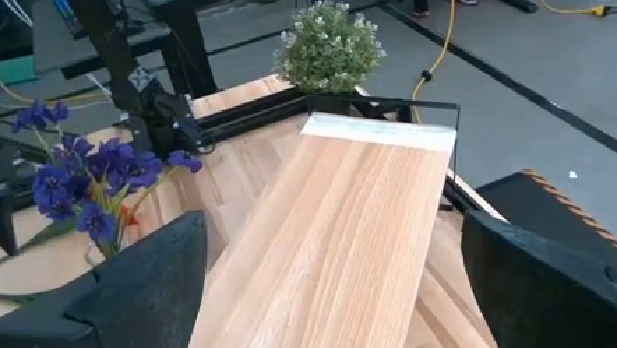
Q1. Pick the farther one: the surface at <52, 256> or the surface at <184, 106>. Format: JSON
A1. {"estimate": "surface at <184, 106>"}

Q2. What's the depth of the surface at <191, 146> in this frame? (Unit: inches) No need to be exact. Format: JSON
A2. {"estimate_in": 32}

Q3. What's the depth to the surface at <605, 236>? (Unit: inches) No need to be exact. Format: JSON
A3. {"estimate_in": 60}

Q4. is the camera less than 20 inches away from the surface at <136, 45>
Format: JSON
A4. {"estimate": false}

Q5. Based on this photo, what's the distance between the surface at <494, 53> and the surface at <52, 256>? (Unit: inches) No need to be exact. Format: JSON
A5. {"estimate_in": 100}

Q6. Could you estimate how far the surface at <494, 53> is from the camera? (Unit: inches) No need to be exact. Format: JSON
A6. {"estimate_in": 102}

